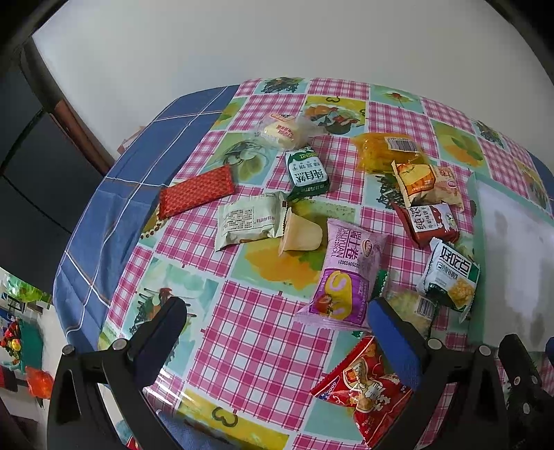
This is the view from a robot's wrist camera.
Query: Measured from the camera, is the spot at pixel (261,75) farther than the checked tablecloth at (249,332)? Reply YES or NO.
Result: YES.
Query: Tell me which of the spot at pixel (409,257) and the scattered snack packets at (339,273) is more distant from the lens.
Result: The spot at pixel (409,257).
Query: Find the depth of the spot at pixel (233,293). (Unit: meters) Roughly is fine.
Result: ~0.21 meters.
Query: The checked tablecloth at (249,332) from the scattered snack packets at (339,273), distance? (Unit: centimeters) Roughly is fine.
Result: ~10 centimeters.
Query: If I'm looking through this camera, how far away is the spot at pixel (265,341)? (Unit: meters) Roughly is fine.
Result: ~0.18 meters.
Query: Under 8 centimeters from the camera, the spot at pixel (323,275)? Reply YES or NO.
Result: NO.
